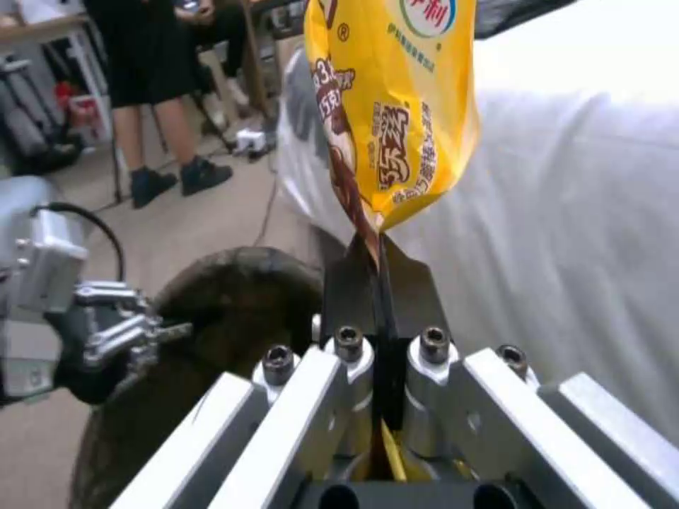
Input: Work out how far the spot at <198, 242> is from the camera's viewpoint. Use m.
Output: 1.483
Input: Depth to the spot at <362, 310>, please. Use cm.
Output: 10.6
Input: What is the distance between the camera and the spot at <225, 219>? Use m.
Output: 1.580
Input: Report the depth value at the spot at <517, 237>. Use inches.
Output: 11.8
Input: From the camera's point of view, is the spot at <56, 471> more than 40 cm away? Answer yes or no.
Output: Yes
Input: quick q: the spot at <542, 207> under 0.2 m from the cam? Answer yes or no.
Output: No
